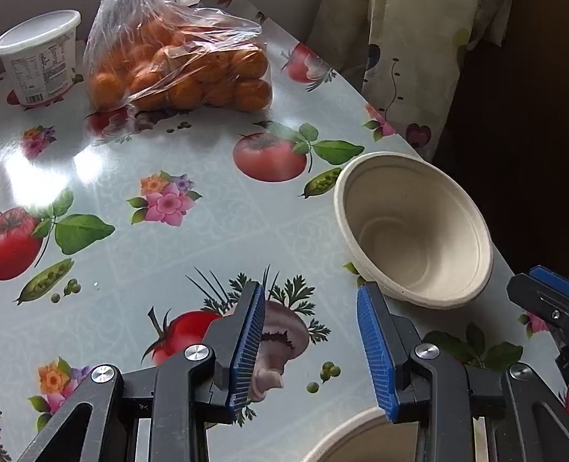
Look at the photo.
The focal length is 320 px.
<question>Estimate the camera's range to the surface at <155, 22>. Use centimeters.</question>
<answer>I'd say 25.2 cm.</answer>
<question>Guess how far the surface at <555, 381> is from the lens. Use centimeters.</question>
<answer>I'd say 19.5 cm.</answer>
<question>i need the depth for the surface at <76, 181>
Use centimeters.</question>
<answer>23.2 cm or so.</answer>
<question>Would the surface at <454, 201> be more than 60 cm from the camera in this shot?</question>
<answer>No</answer>
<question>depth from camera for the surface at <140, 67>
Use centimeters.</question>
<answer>About 26.6 cm.</answer>
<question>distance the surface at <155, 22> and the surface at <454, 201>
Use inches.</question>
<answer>Best guess: 13.0 in.</answer>
